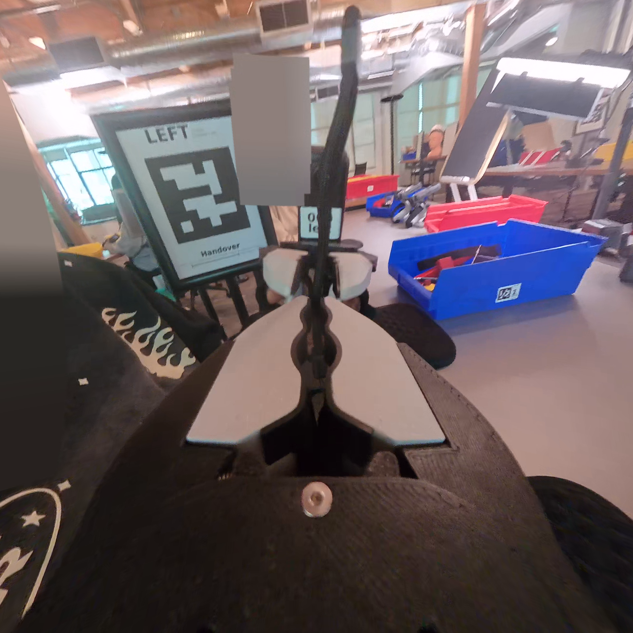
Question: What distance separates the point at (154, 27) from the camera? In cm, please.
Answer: ~377.0 cm

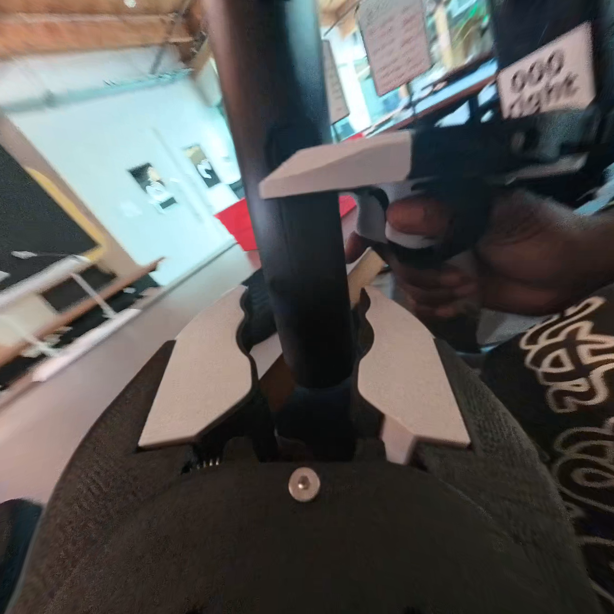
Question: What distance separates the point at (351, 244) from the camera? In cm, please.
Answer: ~15.7 cm

